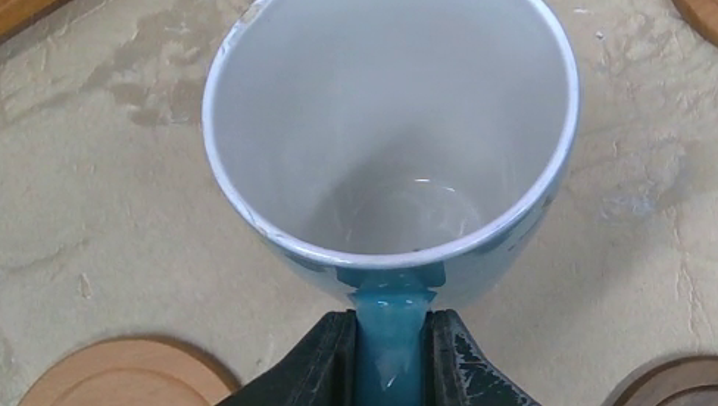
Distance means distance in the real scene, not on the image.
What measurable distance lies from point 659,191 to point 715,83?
0.052 meters

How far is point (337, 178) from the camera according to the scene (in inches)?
7.57

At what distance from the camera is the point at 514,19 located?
0.145 metres

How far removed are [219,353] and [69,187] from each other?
87 millimetres

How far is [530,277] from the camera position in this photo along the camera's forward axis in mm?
232

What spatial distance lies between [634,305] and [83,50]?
0.238 m

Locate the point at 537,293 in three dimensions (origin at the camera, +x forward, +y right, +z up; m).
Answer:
(0.230, 0.067, -0.034)

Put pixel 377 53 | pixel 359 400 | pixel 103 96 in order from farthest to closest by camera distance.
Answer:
pixel 103 96
pixel 377 53
pixel 359 400

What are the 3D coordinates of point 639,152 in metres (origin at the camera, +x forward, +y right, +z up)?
(0.238, 0.110, 0.020)

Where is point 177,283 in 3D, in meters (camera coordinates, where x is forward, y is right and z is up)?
(0.243, -0.067, -0.030)

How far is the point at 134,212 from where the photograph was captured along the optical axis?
250mm

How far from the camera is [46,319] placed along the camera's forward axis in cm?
24.5

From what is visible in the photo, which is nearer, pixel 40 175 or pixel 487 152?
pixel 487 152

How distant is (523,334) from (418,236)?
0.060 meters

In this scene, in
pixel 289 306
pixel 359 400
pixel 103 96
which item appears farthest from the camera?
pixel 103 96

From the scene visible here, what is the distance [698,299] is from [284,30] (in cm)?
17.9

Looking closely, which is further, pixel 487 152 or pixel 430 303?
pixel 487 152

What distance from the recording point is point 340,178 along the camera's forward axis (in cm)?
19.4

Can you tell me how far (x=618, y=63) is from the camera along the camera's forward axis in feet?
0.809

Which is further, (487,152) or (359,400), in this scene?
(487,152)

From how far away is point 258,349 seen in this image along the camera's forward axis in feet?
0.773

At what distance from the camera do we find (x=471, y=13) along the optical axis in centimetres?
15.3

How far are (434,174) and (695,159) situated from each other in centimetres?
11.2
